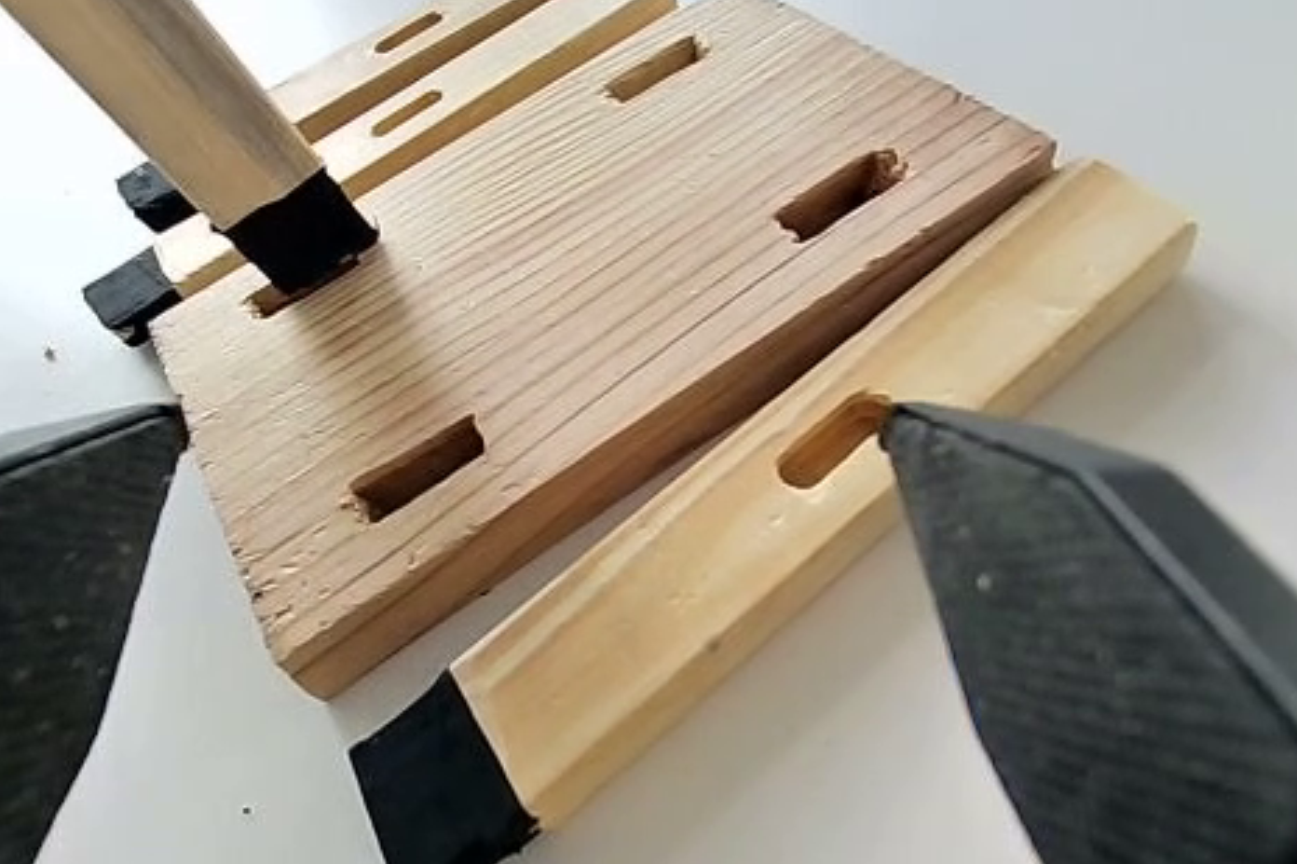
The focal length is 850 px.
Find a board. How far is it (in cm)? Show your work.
Location: (624, 261)
Endpoints: (224, 521), (900, 64)
Span in the image = sqrt((900 - 224)^2 + (521 - 64)^2) = 816 px
Real span ≈ 22.9 cm
Depth = focal length * real span / span in the image = 850 * 22.9 / 816 = 23.9 cm
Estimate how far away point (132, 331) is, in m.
0.28
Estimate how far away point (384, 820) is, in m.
0.17
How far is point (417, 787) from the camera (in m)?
0.17
